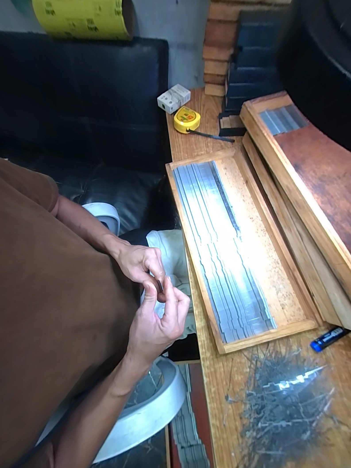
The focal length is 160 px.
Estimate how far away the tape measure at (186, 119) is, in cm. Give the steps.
Edges: (184, 106), (184, 133)
Real size ≈ 7.9 cm
Apparent size = 133 − 106 = 27 px
Depth = focal length × real size ÷ apparent size = 160 × 7.9 ÷ 27 = 46.8 cm
